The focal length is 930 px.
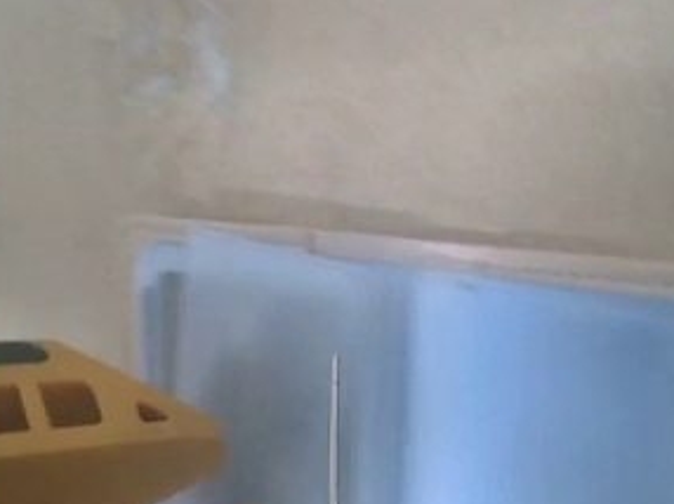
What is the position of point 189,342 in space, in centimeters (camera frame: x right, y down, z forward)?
(-3.4, 2.1, 21.5)

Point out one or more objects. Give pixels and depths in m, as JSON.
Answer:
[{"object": "open card holder", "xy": [583, 476], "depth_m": 0.145}]

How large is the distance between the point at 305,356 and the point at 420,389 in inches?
1.25

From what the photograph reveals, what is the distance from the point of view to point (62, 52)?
243 mm

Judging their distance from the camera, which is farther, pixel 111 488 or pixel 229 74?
pixel 229 74

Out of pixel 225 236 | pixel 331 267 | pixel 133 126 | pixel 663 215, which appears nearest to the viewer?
pixel 663 215

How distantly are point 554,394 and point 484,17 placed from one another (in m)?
0.063

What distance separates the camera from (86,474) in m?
0.166

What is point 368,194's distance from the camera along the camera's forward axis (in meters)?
0.176

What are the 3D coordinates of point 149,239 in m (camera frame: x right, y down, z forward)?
(-0.045, -0.003, 0.223)

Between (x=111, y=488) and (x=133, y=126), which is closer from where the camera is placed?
(x=111, y=488)

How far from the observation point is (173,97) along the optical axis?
21.4cm

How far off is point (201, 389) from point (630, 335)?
4.22 inches

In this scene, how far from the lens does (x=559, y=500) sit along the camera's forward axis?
14.8 centimetres

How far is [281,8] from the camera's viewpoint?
188 millimetres

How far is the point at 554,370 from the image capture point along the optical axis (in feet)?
0.484

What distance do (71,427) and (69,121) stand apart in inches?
3.90

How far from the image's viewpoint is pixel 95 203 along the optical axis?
238mm
